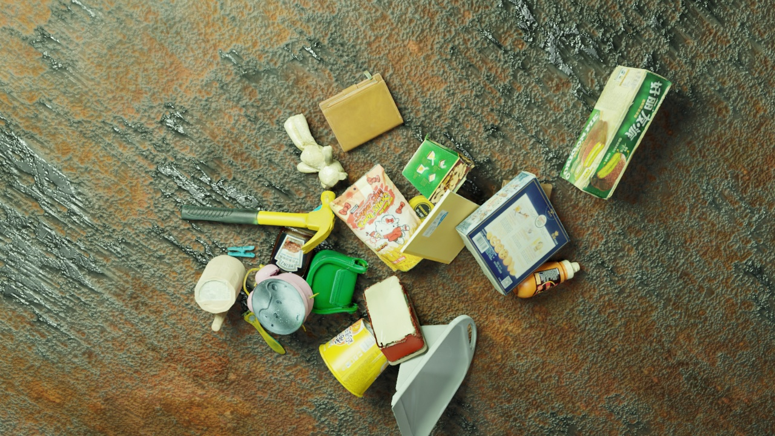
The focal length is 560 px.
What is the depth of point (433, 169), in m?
1.016
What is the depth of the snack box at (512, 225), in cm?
110.6
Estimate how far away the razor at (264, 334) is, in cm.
119.4
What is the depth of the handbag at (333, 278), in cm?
114.4
